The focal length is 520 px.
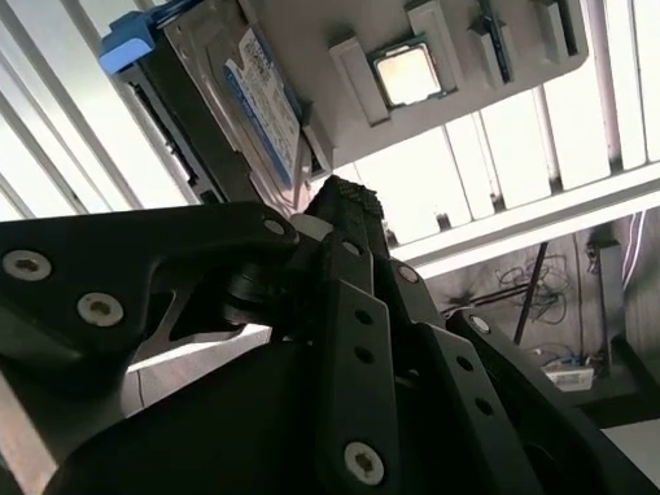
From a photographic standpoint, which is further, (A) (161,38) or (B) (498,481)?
(A) (161,38)

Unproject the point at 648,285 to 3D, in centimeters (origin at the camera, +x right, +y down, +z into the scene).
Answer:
(88.0, 10.5, 144.0)

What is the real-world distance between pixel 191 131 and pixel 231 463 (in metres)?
0.134

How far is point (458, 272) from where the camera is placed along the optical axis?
1.414 metres

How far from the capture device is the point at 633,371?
5.036 ft

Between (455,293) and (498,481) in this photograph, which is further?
(455,293)

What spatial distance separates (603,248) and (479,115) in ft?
3.718

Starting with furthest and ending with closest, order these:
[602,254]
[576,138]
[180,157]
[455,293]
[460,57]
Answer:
[455,293]
[602,254]
[576,138]
[460,57]
[180,157]

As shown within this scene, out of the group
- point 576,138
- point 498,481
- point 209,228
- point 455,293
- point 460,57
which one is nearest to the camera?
point 498,481

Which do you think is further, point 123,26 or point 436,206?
point 436,206

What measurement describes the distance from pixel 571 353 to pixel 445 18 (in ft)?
4.964

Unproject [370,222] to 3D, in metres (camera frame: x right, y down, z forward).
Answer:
(0.011, -0.007, 0.149)

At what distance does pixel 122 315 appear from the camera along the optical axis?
0.239ft

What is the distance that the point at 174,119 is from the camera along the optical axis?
0.172 m

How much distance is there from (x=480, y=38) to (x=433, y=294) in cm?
122.0

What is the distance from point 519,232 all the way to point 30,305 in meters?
0.360

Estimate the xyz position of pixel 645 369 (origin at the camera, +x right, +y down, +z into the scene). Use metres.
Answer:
(0.914, 0.356, 1.515)

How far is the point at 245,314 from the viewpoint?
0.358ft

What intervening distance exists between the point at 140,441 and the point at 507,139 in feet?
1.069

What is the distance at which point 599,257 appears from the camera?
1.320m

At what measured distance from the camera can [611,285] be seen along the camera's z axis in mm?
1378

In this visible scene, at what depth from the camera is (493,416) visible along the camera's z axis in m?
0.084

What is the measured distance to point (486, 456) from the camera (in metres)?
0.074
